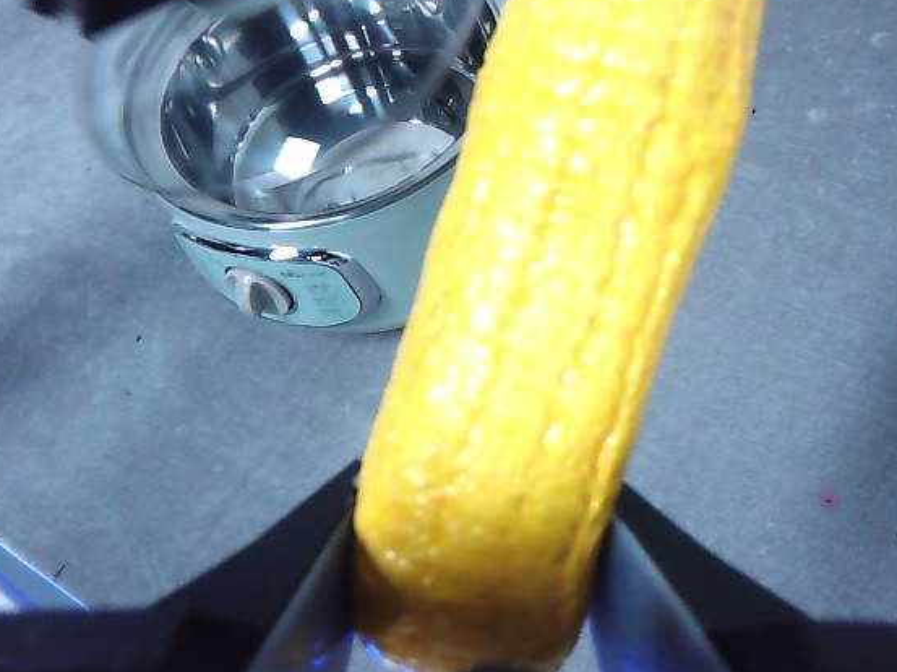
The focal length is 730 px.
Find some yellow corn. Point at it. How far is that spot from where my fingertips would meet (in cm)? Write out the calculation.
Where the fingertips would meet: pixel (489, 512), depth ≈ 12.3 cm
Yellow corn: pixel (576, 275), depth ≈ 9.5 cm
Forward = object depth - fingertip depth = 9.5 - 12.3 = -2.8 cm
Right of the fingertips ≈ 1.1 cm
Down from the fingertips ≈ -3.8 cm
Straight-line distance = √(forward² + right² + down²) = √((-2.8)² + 1.1² + (-3.8)²) = 4.8 cm
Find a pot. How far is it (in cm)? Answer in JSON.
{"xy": [391, 283], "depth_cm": 41.4}
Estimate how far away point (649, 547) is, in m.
0.09
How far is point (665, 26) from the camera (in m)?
0.10
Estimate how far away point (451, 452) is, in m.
0.10
